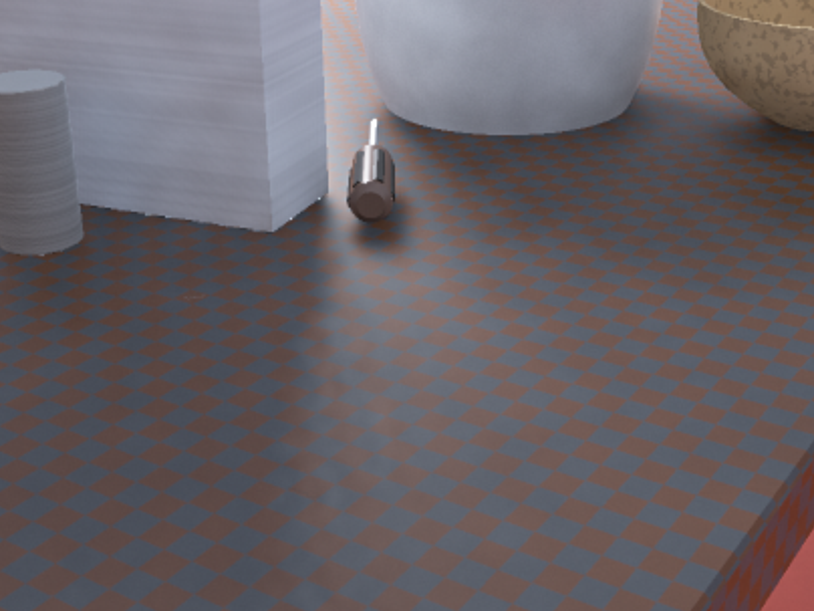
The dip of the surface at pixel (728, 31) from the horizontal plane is 87 deg.
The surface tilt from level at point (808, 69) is 77 deg.
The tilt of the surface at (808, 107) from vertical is 44 deg.
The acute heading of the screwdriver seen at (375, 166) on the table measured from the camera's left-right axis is 90 deg.
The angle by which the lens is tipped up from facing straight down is 65 deg.
